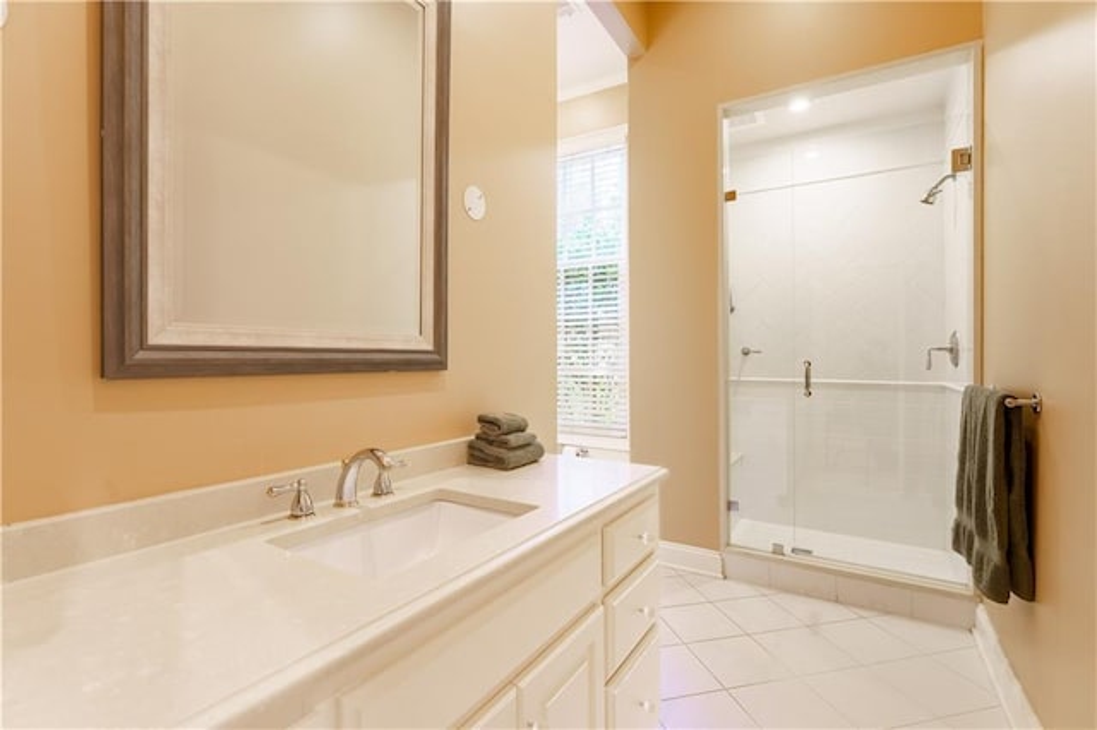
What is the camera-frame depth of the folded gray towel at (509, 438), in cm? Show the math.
Opposite edges: (474, 438), (536, 437)
Physical span parallel to the image plane: about 17.4 cm
Span in the image = sqrt((536 - 474)^2 + (438 - 437)^2) = 62 px
Focal length: about 530 px
Distance = focal length * physical span / span in the image = 530 * 17.4 / 62 = 148.7 cm
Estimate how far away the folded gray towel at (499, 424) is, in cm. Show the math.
Opposite edges: (477, 424), (528, 424)
Physical span parallel to the image plane: about 14.5 cm
Span in the image = 528 - 477 = 51 px
Distance = focal length * physical span / span in the image = 530 * 14.5 / 51 = 150.7 cm
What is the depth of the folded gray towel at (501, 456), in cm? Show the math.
Opposite edges: (466, 453), (543, 456)
Physical span parallel to the image plane: about 21.4 cm
Span in the image = sqrt((543 - 466)^2 + (456 - 453)^2) = 77 px
Distance = focal length * physical span / span in the image = 530 * 21.4 / 77 = 147.3 cm
